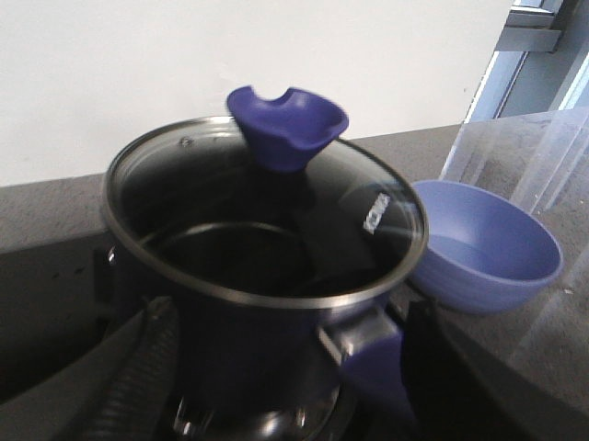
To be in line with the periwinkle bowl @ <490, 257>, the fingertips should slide 199 millimeters right.
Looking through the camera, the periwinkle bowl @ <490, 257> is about 456 millimeters away.
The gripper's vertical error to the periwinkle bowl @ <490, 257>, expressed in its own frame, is 140 millimeters down.
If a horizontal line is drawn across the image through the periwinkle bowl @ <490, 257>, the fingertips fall below it.
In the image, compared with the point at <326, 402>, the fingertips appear higher.
